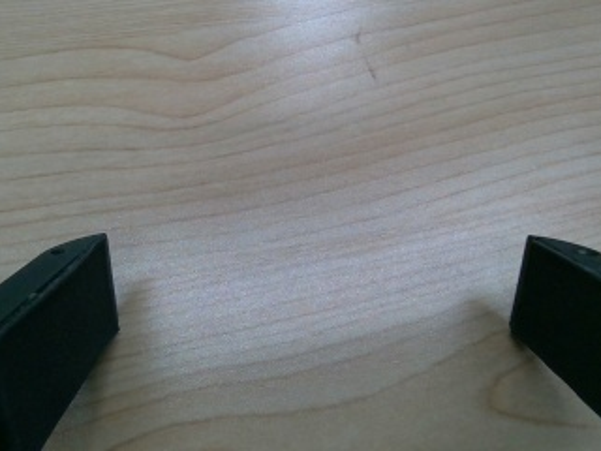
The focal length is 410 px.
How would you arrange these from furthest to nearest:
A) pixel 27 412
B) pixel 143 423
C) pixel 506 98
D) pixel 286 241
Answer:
pixel 506 98, pixel 286 241, pixel 143 423, pixel 27 412

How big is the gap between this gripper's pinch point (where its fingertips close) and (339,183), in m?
0.021

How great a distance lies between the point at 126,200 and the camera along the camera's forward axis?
0.111m

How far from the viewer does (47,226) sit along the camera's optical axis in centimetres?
10.7

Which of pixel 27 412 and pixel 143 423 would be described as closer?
pixel 27 412

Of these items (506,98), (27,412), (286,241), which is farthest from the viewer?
(506,98)

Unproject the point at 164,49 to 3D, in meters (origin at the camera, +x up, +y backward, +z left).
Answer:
(0.060, -0.137, 0.047)

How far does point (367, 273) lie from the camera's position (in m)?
0.106

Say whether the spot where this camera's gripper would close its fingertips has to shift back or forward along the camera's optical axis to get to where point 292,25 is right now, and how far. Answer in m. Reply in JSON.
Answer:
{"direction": "forward", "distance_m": 0.031}

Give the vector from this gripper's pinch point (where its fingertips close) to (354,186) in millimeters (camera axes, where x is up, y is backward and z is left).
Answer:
(18, -3, -12)

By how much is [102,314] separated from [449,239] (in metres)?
0.087

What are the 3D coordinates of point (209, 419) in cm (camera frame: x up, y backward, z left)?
(-4.3, -8.9, 2.0)

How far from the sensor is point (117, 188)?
0.112 metres

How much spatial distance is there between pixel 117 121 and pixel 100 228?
3.6 centimetres

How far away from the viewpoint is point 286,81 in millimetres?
133

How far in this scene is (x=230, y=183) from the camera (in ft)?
0.378

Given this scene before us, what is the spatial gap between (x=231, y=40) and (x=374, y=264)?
92mm

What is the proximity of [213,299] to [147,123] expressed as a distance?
6.0 cm

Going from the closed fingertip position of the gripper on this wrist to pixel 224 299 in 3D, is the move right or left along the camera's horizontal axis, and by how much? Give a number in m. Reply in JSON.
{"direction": "left", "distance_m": 0.022}

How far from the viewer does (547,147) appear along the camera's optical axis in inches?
4.98

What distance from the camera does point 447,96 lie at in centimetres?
13.3

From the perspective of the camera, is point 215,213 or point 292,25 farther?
point 292,25

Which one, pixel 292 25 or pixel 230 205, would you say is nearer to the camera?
pixel 230 205

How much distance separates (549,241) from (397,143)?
0.179 feet

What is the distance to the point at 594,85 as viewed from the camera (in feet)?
0.455

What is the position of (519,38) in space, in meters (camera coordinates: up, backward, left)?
(0.066, -0.147, -0.077)

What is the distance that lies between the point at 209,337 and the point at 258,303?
0.014 metres
